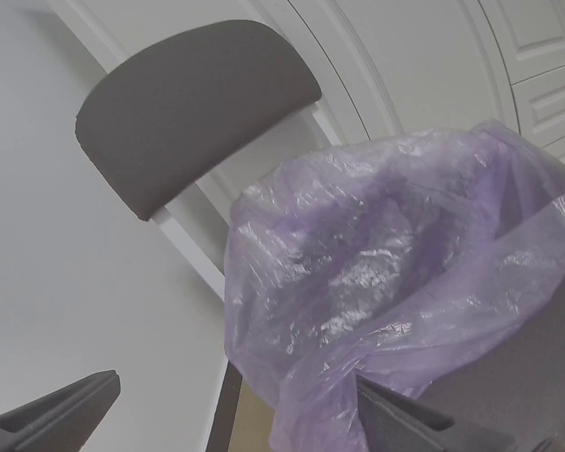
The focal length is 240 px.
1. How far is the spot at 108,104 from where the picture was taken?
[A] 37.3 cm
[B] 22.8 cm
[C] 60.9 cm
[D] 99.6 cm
B
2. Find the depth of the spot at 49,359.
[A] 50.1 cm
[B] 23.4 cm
B
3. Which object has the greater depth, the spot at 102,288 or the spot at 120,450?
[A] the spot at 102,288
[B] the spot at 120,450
A
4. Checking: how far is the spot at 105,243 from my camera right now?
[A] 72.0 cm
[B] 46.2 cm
B
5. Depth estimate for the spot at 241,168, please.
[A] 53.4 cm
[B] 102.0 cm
A
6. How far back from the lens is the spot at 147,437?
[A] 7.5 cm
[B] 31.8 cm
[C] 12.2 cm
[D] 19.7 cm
B
